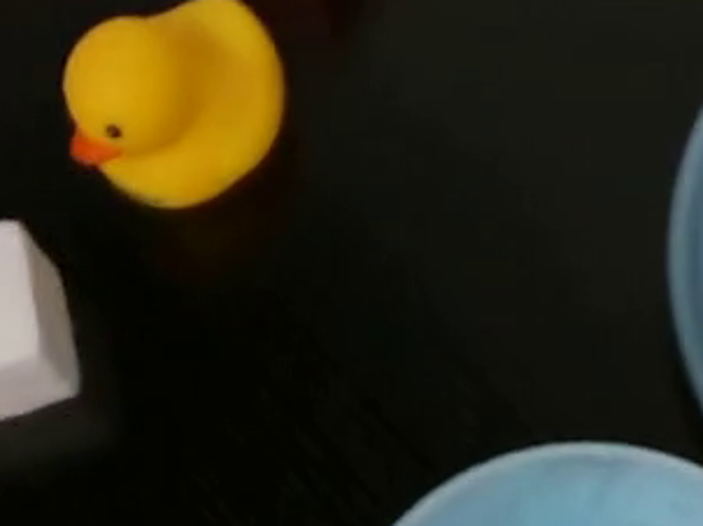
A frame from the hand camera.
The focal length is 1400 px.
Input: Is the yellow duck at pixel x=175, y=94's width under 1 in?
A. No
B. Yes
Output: A
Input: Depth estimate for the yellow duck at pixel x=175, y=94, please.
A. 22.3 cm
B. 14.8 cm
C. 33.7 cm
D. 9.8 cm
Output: C
